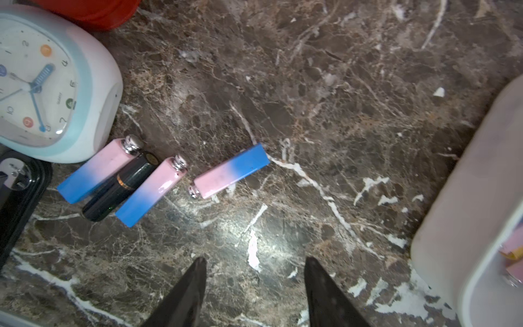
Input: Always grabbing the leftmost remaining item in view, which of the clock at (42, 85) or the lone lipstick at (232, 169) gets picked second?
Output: the lone lipstick
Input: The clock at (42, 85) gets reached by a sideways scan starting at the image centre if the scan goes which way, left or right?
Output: left
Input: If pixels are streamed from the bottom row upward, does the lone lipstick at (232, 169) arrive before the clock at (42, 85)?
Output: yes
